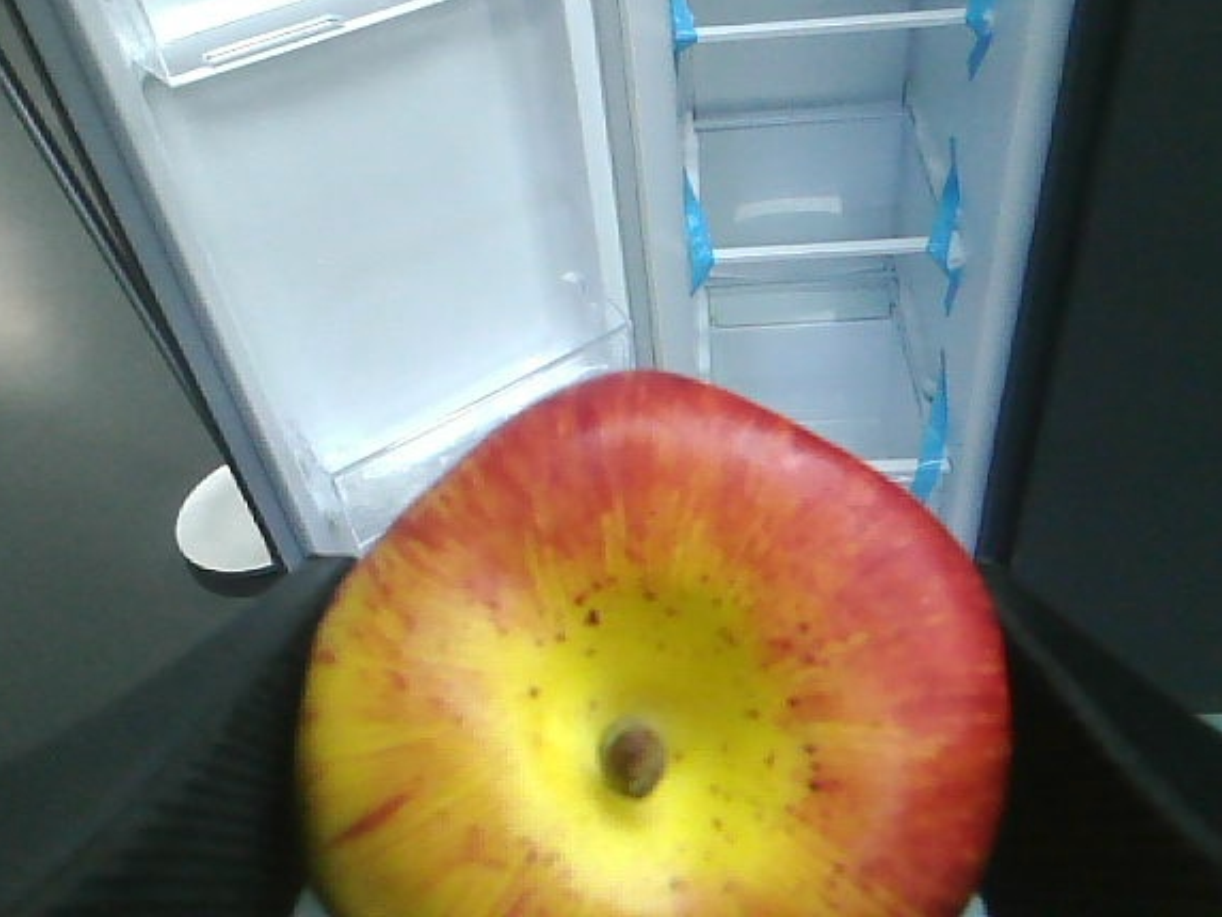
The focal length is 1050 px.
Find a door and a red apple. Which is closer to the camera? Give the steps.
Door: at (384, 214), depth ≈ 76.7 cm
Red apple: at (660, 664), depth ≈ 9.4 cm
Compare the depths: 9.4 < 76.7
Closer to the camera: red apple
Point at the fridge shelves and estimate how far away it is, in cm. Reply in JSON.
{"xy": [809, 173], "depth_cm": 148.4}
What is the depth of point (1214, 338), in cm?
99.0
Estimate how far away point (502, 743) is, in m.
0.089
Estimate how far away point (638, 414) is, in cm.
10.0
